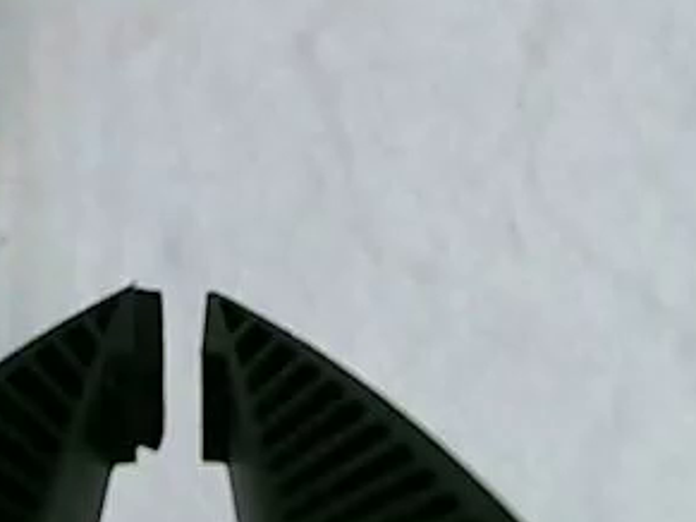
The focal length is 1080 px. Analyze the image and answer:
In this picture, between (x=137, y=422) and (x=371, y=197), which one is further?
(x=371, y=197)

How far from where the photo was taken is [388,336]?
0.624 feet

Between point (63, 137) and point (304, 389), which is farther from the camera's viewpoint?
point (63, 137)

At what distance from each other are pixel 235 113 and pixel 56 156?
32 millimetres

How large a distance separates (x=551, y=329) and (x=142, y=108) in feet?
0.259

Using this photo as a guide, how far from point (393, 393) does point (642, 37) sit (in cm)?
7.2

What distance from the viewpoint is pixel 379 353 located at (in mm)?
191

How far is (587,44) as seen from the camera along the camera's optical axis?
0.177m

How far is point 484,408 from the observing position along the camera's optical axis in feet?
0.639

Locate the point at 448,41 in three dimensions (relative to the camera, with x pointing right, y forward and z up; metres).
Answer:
(0.016, 0.176, 0.035)

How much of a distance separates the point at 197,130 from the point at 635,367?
85 mm

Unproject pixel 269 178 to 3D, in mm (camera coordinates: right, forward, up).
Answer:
(-13, 181, 14)

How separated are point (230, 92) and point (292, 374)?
73 millimetres

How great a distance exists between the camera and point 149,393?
0.123m

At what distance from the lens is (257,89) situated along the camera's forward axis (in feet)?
0.580

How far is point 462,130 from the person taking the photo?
180mm

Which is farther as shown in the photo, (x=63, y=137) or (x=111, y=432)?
(x=63, y=137)

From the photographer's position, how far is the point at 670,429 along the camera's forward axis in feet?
0.648

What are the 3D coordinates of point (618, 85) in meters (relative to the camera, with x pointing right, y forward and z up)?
(0.043, 0.180, 0.029)

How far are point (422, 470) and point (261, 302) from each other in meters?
0.088

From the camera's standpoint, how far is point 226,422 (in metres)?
0.119
